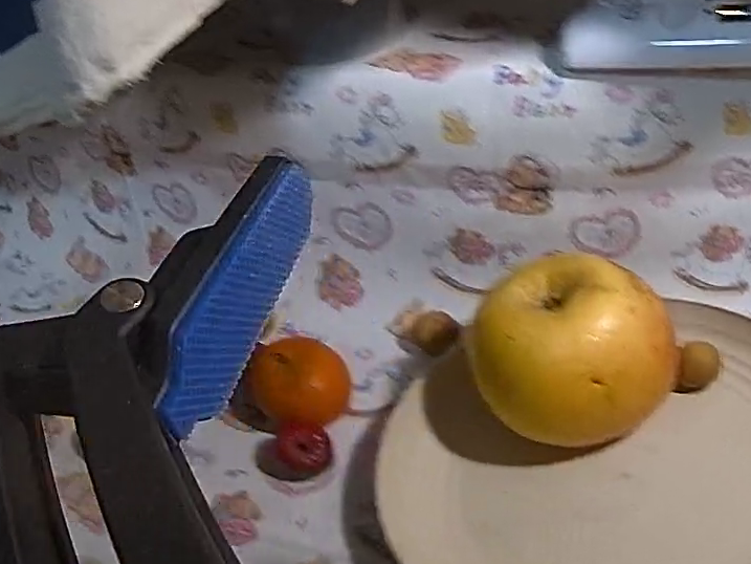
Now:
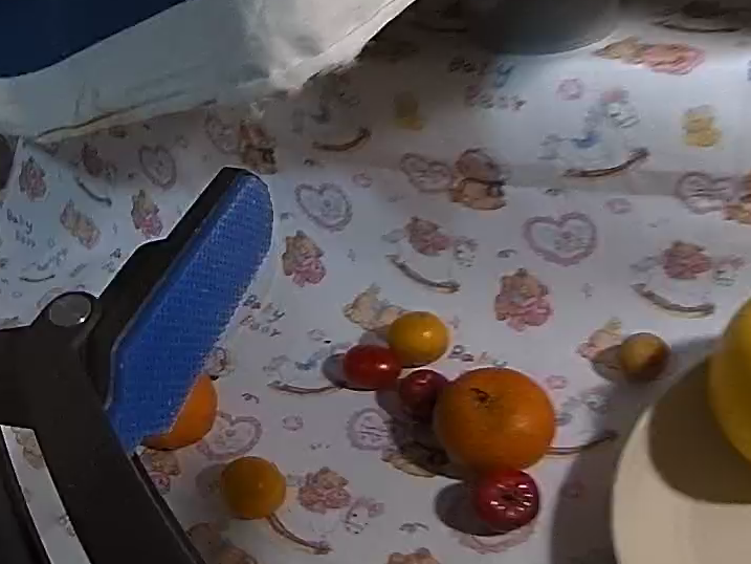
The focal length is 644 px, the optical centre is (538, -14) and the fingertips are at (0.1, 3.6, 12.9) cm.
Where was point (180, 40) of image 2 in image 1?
[40, 63]
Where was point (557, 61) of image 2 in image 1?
[335, 71]
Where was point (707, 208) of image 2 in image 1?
[478, 198]
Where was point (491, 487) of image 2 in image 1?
[289, 438]
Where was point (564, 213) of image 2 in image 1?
[360, 204]
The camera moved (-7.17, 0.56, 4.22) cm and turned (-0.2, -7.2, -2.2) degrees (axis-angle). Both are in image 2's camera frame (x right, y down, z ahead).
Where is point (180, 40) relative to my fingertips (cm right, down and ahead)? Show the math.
Match in image 1: (40, 63)
Lens distortion: too large to triangulate
Estimated depth: about 24.7 cm
Right of the camera: about -15.4 cm
Down from the camera: about 2.3 cm
From the fingertips = (right, down, depth) - fingertips = (-15.4, 2.3, 24.7) - (0.1, 3.6, 12.9) = (-15.5, -1.3, 11.8) cm
Between the fingers? no
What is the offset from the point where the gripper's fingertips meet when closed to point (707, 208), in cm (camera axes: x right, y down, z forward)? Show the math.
Match in image 1: (478, 198)
Lens distortion: too large to triangulate
Estimated depth: about 27.4 cm
Right of the camera: about 7.7 cm
Down from the camera: about 10.1 cm
From the fingertips = (right, down, depth) - fingertips = (7.7, 10.1, 27.4) - (0.1, 3.6, 12.9) = (7.6, 6.5, 14.5) cm
Between the fingers? no
